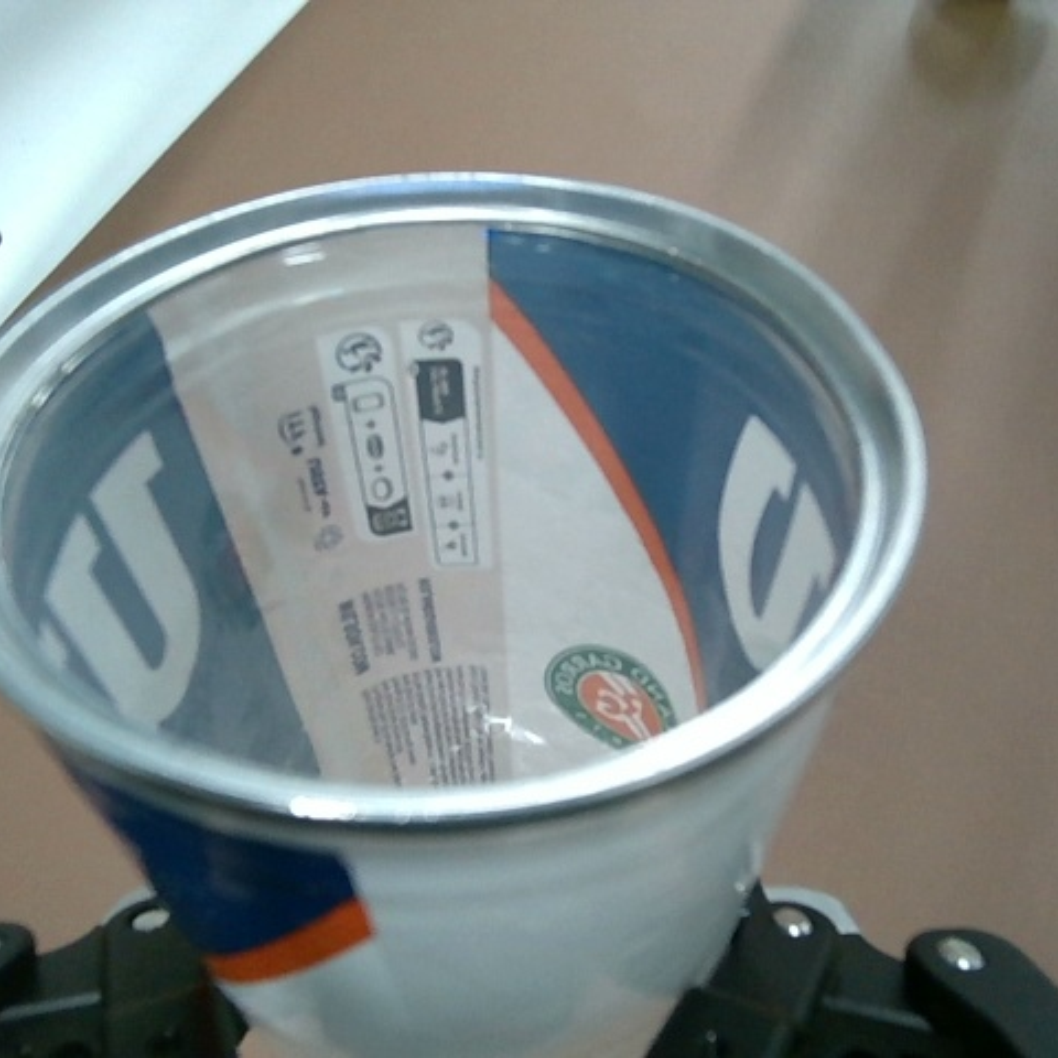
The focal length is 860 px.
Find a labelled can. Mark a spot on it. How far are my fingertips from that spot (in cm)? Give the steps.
Where the fingertips would meet: at (495, 861), depth ≈ 16.4 cm
Labelled can: at (426, 541), depth ≈ 15.6 cm
Forward = object depth - fingertip depth = 15.6 - 16.4 = -0.8 cm
Right of the fingertips ≈ -1.2 cm
Down from the fingertips ≈ -6.2 cm
Total distance = √(forward² + right² + down²) = √((-0.8)² + (-1.2)² + (-6.2)²) = 6.4 cm
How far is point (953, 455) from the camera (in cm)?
32.5
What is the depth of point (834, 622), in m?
0.077
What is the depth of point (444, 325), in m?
0.136
